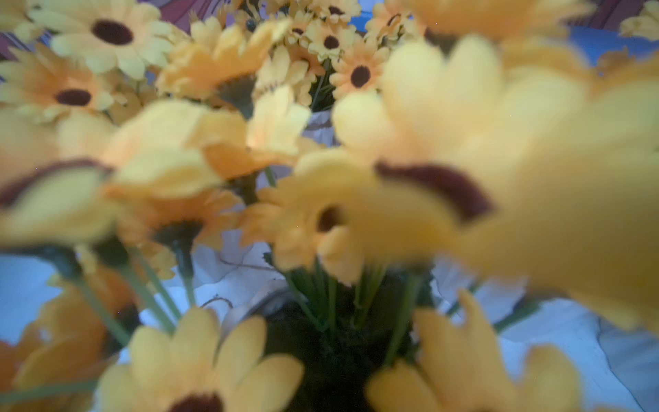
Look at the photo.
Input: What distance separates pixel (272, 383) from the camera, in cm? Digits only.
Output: 5.8
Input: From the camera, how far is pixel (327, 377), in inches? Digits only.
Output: 4.3
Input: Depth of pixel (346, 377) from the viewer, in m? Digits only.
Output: 0.066
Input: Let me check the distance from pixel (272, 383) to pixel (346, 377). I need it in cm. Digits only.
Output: 2.1
